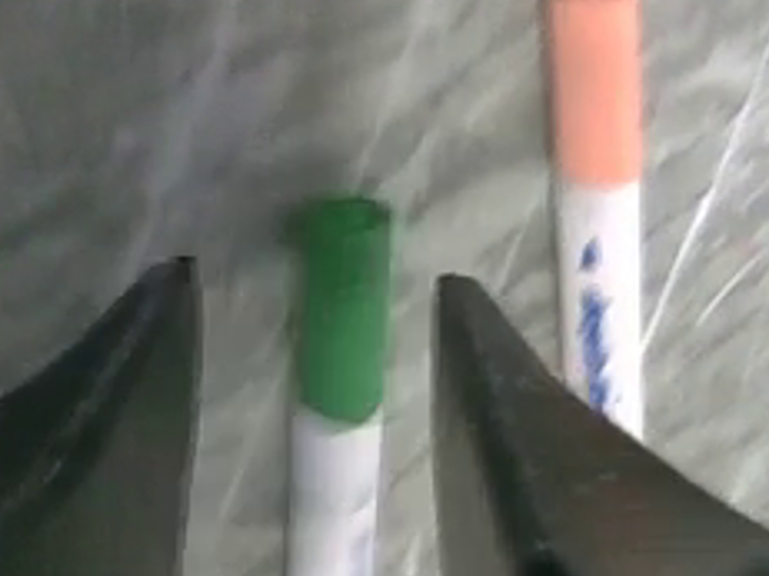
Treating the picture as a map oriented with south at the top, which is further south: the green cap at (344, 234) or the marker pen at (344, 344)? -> the green cap
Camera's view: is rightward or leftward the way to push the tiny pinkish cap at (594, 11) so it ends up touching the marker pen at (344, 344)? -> leftward
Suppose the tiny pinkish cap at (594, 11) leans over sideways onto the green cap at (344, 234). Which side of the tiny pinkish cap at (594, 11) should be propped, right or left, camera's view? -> left
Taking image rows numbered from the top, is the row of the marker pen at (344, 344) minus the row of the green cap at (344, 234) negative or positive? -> positive
